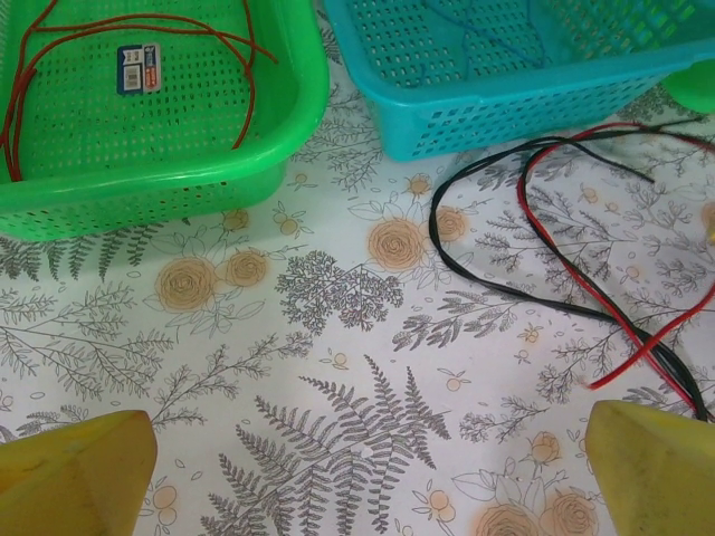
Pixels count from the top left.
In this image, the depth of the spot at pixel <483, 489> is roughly 25 centimetres.
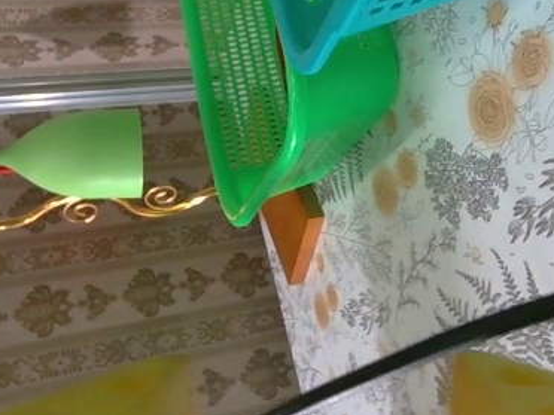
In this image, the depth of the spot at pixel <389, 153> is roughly 44 centimetres.
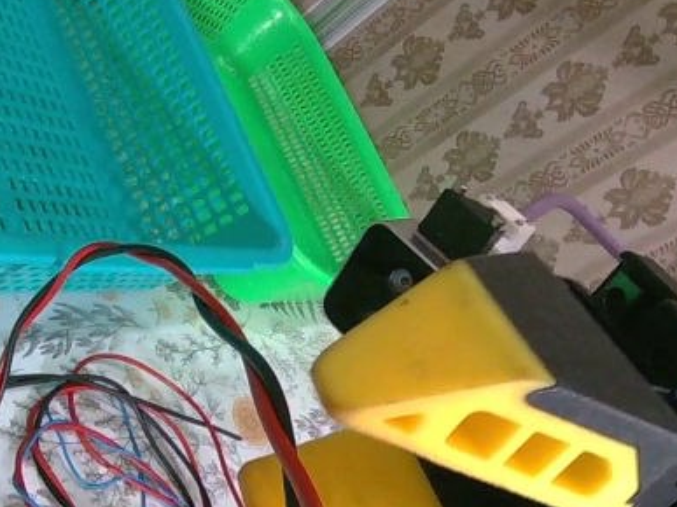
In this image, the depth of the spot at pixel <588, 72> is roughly 78 centimetres.
